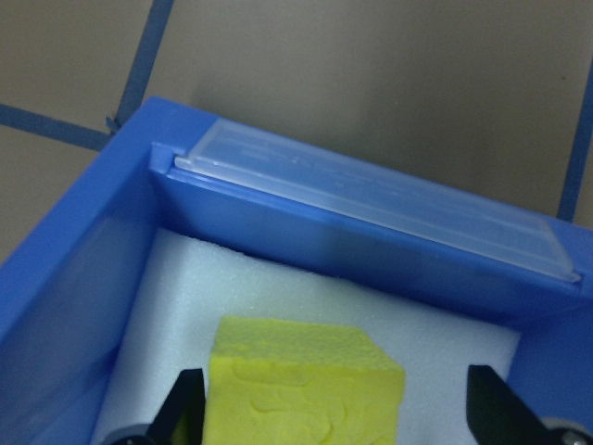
**Point to the yellow block. If it isn't there, say none.**
(x=301, y=384)

